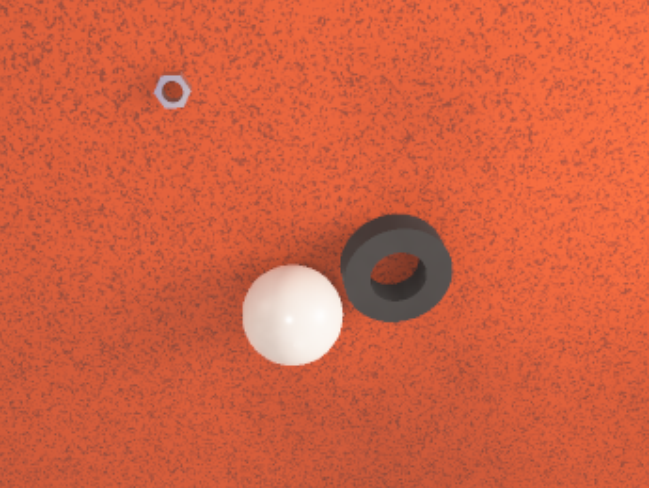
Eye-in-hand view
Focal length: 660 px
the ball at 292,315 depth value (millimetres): 346
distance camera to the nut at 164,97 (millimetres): 332
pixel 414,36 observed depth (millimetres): 339
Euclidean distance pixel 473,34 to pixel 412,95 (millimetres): 40
